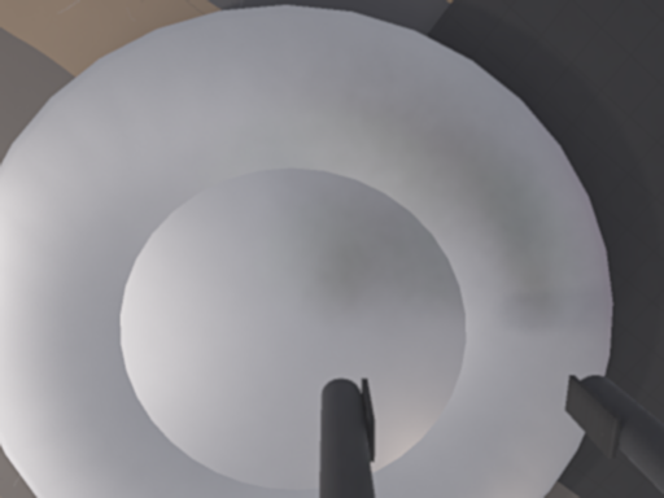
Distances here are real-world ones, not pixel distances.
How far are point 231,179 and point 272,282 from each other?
1.74 inches

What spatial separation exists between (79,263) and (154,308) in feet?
0.108

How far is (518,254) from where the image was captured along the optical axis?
0.561ft

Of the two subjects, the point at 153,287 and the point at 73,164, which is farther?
the point at 153,287

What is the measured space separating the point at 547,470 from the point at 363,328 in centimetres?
10.0

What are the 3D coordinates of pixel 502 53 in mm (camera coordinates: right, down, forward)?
(64, -74, 165)

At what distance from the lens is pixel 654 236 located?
0.596 ft

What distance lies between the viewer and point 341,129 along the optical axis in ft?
0.529

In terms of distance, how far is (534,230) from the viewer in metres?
0.167

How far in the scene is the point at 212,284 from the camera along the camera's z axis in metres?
0.179

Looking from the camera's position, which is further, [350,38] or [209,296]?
[209,296]

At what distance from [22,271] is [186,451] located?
0.102 meters

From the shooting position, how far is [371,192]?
17.2 centimetres

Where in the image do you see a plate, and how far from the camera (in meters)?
(292, 267), 0.178 meters

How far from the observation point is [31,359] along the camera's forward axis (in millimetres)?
176

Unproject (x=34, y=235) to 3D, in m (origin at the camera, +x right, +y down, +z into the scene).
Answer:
(-0.112, -0.005, 0.164)

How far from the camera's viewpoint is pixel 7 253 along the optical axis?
164mm
